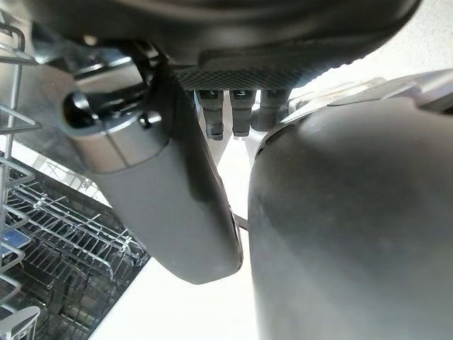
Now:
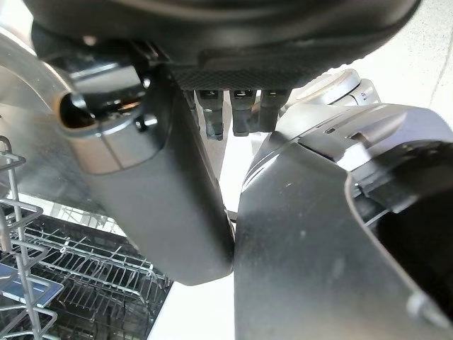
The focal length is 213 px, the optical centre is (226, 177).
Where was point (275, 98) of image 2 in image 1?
on the gripper
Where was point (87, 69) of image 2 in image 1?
moved
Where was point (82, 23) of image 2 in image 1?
on the gripper
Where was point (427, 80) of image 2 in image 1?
hidden
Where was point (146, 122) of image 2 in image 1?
moved
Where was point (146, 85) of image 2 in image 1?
moved
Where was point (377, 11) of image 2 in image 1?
on the gripper
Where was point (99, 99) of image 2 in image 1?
on the gripper
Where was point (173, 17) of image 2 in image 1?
on the gripper
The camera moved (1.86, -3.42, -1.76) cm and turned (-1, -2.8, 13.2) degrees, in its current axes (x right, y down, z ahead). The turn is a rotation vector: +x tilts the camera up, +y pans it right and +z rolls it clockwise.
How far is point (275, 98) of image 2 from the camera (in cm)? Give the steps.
In image 1: it moves with the camera, so can't triangulate
Depth by eye ≈ 10.4 cm
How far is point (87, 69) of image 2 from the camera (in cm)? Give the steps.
In image 1: it moved, so can't triangulate
Depth by eye ≈ 4.3 cm
